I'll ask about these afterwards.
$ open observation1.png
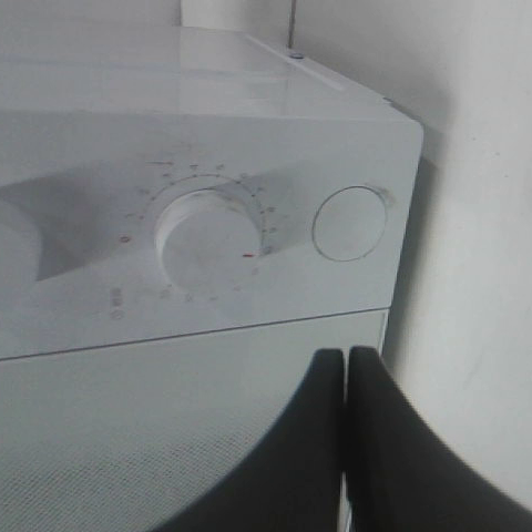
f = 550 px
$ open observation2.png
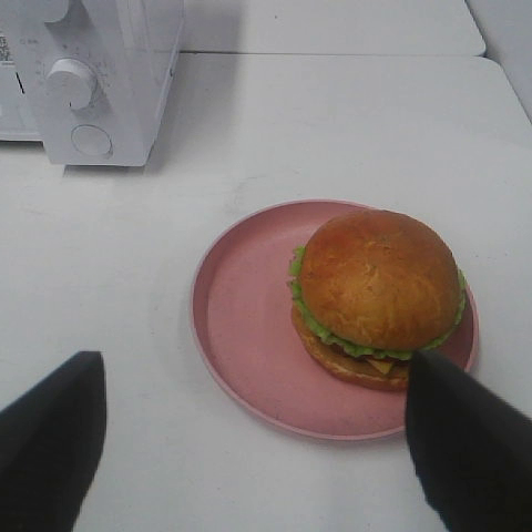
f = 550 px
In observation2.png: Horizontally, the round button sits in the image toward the left.
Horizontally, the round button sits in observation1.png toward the right.
